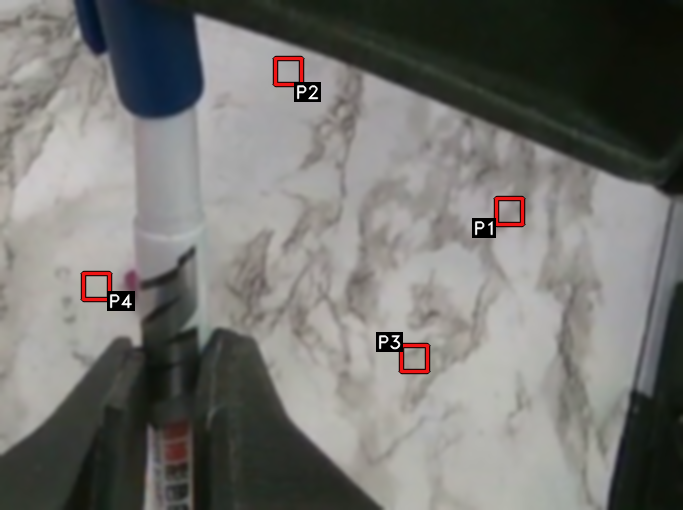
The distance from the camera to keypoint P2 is 48.8 cm.
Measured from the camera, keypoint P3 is 45.6 cm away.
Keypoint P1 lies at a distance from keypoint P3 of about 11.6 cm.
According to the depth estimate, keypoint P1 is 53.0 cm from the camera.
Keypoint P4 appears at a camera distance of 38.6 cm.
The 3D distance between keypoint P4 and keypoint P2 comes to 16.2 cm.
